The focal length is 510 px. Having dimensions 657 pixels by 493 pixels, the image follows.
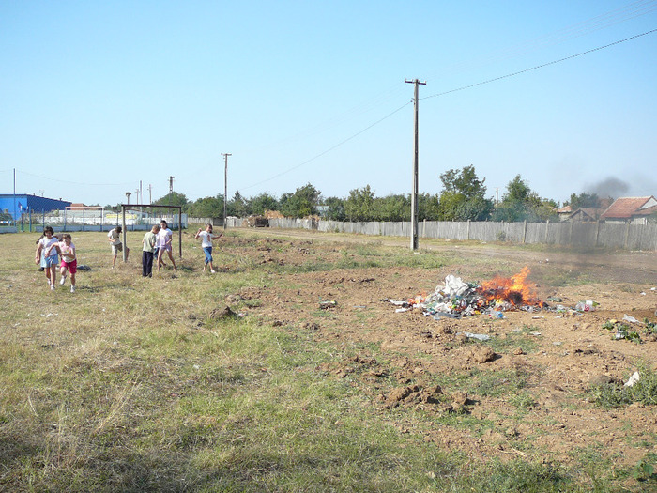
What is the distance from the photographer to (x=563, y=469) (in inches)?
160

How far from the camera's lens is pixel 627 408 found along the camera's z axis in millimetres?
5145

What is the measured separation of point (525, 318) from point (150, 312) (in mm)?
7158

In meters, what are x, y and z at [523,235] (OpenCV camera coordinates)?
(12.26, -0.71, 31.84)

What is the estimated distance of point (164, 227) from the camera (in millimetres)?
15977

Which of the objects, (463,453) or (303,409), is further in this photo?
(303,409)

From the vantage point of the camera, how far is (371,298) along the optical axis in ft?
40.3

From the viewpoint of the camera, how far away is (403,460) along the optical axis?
4195mm

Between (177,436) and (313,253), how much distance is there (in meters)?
19.9

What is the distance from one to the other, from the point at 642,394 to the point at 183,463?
4.60 meters

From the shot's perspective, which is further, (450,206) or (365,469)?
(450,206)

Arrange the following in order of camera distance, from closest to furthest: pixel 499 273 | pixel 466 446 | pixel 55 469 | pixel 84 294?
pixel 55 469, pixel 466 446, pixel 84 294, pixel 499 273

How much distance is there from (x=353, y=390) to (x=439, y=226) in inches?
1423

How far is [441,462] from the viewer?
4184mm

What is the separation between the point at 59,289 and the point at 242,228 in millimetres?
58775

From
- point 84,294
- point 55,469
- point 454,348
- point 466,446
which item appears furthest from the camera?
point 84,294

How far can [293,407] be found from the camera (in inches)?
206

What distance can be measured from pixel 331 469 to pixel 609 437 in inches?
103

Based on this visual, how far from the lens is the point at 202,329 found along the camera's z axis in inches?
344

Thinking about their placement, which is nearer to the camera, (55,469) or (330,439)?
(55,469)

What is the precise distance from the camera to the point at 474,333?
27.9ft

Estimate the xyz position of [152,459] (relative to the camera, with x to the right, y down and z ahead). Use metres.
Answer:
(-1.41, 1.71, 4.05)

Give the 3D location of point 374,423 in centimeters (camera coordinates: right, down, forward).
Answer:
(46, 174, 496)
